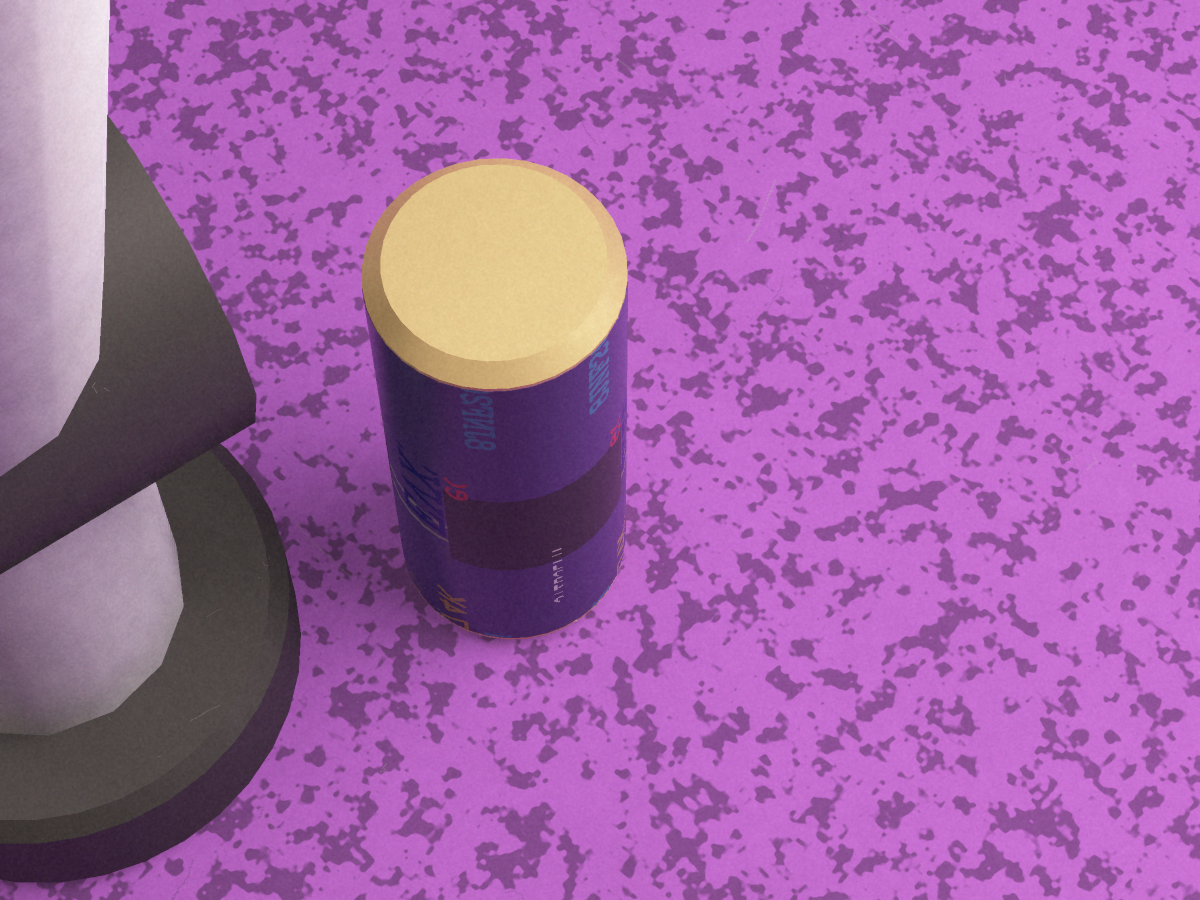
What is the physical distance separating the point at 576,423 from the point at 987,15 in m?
0.229

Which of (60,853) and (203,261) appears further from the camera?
(203,261)

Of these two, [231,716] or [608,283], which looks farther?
[231,716]

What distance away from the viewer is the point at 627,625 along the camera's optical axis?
68.4 cm

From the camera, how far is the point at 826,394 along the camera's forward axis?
0.711 metres

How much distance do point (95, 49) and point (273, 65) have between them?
408mm

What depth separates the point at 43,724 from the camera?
24.78 inches

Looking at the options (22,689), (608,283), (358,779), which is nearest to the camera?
(608,283)

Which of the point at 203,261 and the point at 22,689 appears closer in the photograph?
the point at 22,689

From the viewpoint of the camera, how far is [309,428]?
708 millimetres

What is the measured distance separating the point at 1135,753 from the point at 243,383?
245 millimetres

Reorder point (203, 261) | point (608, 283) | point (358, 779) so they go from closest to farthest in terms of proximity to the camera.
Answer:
point (608, 283)
point (358, 779)
point (203, 261)

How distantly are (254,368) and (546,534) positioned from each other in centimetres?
11.9

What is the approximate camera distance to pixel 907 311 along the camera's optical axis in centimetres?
72.2

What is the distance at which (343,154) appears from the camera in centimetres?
74.3

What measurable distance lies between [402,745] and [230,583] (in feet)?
0.187

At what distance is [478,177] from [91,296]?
0.135 meters

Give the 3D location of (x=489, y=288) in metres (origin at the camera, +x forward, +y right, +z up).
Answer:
(0.571, -0.022, 0.032)

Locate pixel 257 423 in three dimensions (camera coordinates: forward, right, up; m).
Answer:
(0.709, -0.084, 0.006)

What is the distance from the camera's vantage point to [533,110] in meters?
0.749

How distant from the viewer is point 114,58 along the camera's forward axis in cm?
75.6

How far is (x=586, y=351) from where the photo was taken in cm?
56.9

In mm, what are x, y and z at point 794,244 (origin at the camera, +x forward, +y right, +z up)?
(730, 49, 52)
